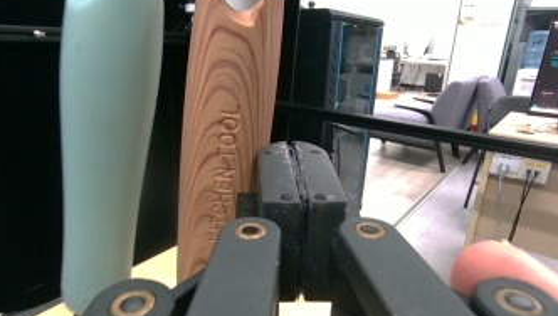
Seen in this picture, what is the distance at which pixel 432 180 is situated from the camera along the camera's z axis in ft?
9.65

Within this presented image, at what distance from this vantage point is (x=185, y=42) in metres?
1.31

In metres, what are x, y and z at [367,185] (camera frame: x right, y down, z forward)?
(0.669, 0.212, 2.805)

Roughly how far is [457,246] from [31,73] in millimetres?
2075

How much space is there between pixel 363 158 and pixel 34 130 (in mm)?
1771

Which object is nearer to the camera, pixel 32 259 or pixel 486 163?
pixel 32 259

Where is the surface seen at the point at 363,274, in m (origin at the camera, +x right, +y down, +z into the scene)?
(0.014, 0.020, 0.062)

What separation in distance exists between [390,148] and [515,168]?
8.133ft

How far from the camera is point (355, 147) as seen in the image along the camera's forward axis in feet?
7.20

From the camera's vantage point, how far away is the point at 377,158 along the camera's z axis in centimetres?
348.1

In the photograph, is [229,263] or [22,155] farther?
[22,155]

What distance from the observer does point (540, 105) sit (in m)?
1.49

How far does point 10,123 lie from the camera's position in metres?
0.96

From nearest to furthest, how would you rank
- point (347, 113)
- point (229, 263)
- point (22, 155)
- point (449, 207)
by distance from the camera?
point (229, 263), point (22, 155), point (347, 113), point (449, 207)

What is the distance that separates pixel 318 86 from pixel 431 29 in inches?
154.19

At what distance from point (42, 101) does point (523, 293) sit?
119.4 cm

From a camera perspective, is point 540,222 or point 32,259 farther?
point 540,222

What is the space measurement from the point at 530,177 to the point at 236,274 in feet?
5.00

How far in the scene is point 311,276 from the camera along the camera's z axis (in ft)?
0.28

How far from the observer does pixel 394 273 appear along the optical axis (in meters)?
0.06

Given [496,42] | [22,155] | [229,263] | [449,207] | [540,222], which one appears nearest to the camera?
[229,263]

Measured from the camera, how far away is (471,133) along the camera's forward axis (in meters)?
1.02

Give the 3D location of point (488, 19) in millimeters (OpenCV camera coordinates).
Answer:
(2481, -1648, 4407)
